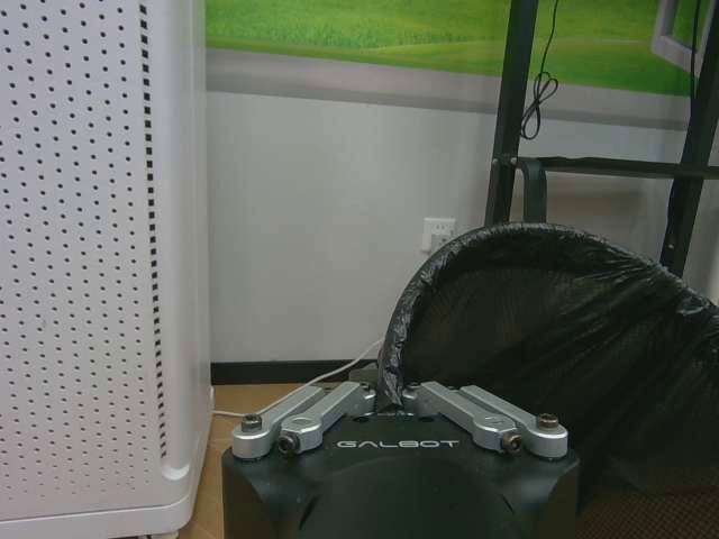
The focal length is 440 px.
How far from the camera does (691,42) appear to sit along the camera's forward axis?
1.117 meters

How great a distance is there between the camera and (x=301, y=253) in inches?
42.06

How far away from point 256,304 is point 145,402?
1.797 feet

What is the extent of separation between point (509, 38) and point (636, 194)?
589mm

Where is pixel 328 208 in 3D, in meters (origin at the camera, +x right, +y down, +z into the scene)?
(-0.078, -0.163, 1.054)

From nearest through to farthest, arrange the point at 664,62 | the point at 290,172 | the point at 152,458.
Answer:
the point at 152,458 < the point at 290,172 < the point at 664,62

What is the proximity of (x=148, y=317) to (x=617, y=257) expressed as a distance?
479 mm

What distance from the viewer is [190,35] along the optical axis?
564 millimetres

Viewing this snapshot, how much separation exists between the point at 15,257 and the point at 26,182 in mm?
83

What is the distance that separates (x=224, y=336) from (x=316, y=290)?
25.1 cm

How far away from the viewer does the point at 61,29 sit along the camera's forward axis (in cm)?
43.4

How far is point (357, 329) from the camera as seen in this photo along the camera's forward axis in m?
1.142

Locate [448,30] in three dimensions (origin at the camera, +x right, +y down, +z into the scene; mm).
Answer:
(200, -564, 1005)

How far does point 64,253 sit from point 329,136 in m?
0.660

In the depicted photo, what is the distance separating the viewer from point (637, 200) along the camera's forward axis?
47.31 inches

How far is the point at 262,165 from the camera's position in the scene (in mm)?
1003

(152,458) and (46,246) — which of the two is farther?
(152,458)

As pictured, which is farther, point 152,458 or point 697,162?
point 697,162

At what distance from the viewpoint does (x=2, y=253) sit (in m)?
0.470

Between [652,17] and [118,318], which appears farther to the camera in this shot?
[652,17]

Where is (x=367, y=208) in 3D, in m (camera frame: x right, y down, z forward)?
(0.015, -0.166, 1.071)

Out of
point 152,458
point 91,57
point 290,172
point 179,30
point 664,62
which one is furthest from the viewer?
point 664,62

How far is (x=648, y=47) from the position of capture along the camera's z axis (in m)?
1.102
